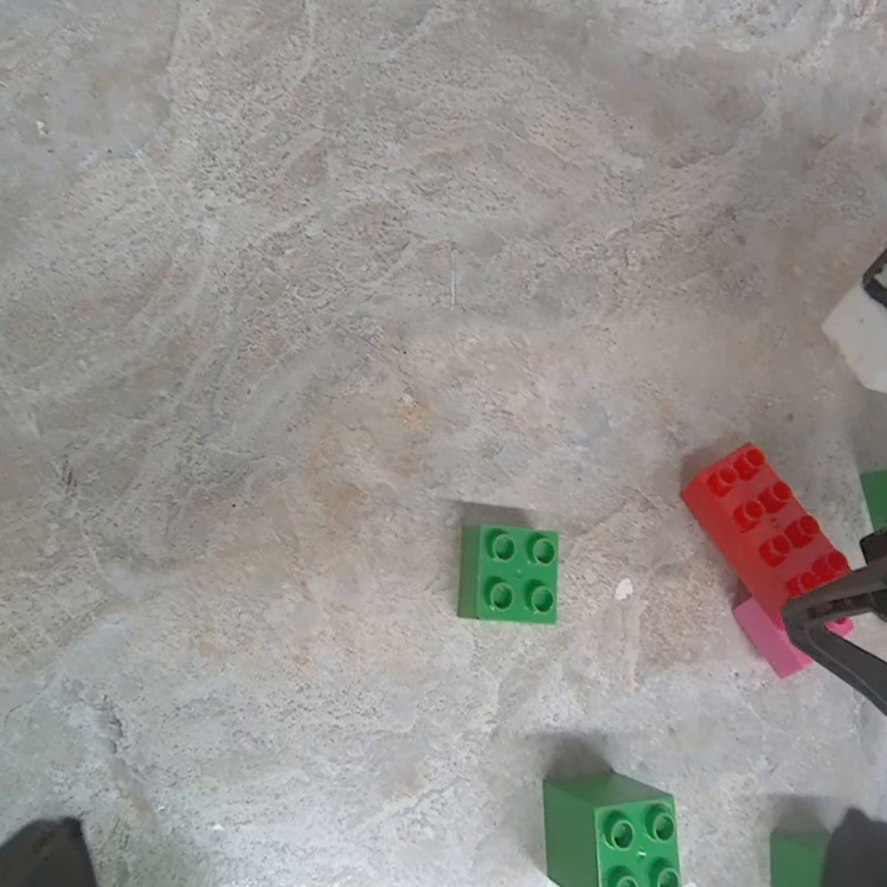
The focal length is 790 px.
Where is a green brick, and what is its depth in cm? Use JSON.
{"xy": [614, 826], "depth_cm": 26.5}
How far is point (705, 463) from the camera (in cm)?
33.8
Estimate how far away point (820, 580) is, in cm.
30.5
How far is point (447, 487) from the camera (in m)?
0.297
